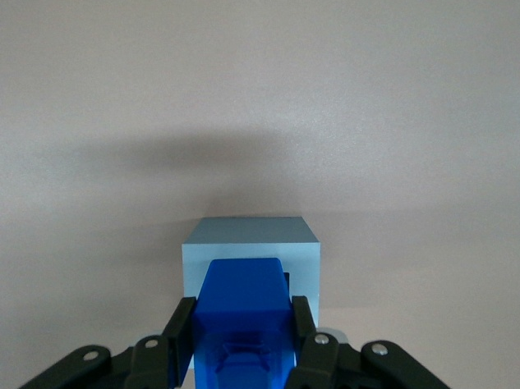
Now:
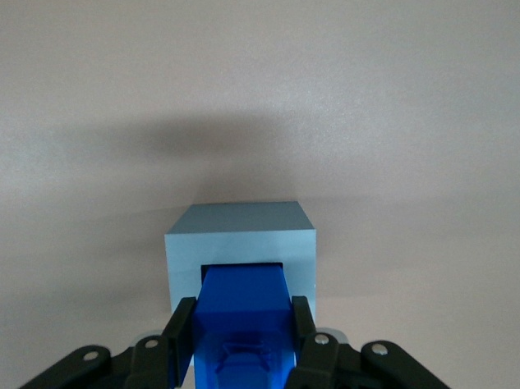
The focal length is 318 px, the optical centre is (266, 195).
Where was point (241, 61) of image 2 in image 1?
[254, 91]
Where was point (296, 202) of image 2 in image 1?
[300, 217]
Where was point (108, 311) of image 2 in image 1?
[121, 319]
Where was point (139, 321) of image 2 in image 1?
[149, 329]
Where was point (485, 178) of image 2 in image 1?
[479, 201]
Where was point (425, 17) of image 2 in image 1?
[420, 54]
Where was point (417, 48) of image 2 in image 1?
[413, 81]
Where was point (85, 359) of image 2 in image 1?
on the gripper
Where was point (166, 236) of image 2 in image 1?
[182, 246]
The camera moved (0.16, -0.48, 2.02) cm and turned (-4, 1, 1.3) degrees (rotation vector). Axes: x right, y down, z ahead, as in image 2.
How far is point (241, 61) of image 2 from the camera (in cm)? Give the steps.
Match in image 1: (254, 91)
Lens distortion: small
With the camera's turn undone = (254, 91) rotated by (4, -1, -1.3) degrees = (245, 66)
Shift in y = 66 - 61 = 5 px, too small to triangulate
Depth ~ 24.4 cm
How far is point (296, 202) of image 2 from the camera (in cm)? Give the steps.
Match in image 1: (300, 217)
Lens distortion: small
With the camera's turn undone = (300, 217) rotated by (4, -1, -1.3) degrees = (295, 194)
Shift in y = 194 - 202 = -8 px, too small to triangulate
Depth ~ 26.4 cm
